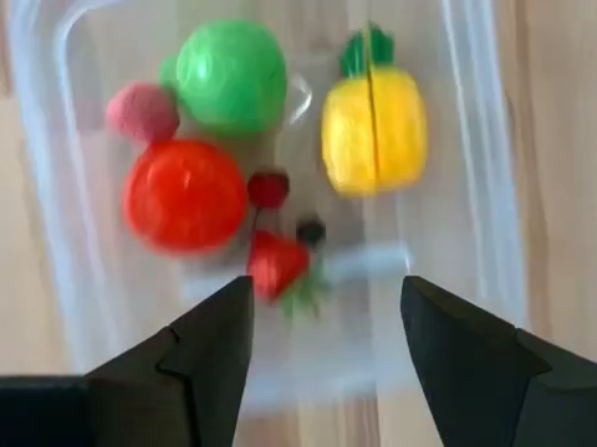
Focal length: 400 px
Input: Quick check: how far is the yellow fruit near (373, 124) from the strawberry near (274, 263)?
Output: 8.1 cm
Input: The green ball near (228, 75) closer than the strawberry near (274, 263)? Answer yes or no.
Output: Yes
Input: Quick sanity check: the red tomato near (185, 191) more than 23 cm out from the camera? Answer yes or no.
Output: No
Input: depth from camera for the yellow fruit near (373, 124)
Output: 17.0 cm
Input: How far does the camera sit from point (319, 185)?
Output: 21.8 cm
Input: How far into the scene is point (81, 306), counting from the camera?
Output: 21.9 cm
Input: Which has the larger depth value, point (271, 113) or point (392, 191)?
Output: Point (392, 191)
